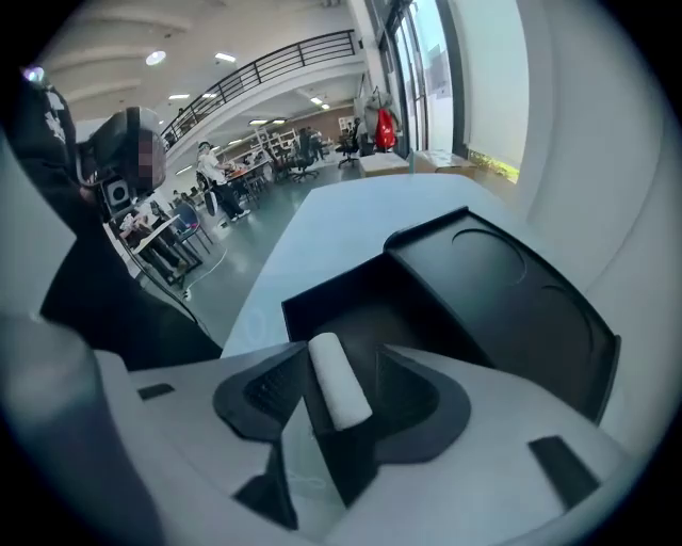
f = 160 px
Input: camera-to-surface at (227, 273) minus camera-to-small white cylindrical roll near (338, 381)? Tell me briefly.
Output: Looks like 60.9 inches.
Input: Please tell me whether the surface at (277, 208) or the surface at (345, 224) is farther from the camera. Tell me briefly.
Output: The surface at (277, 208), I'd say.
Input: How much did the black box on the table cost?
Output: I can't tell what the box cost from a photo.
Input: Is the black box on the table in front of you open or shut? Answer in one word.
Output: Open
Input: Depth of the surface at (285, 197) from the viewer? Tell me briefly.
Output: Around 117.0 inches.
Input: Guess how far the surface at (378, 238) is from the lens. Tell me briefly.
Output: Roughly 11.9 inches from the viewpoint.
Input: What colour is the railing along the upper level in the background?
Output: Black
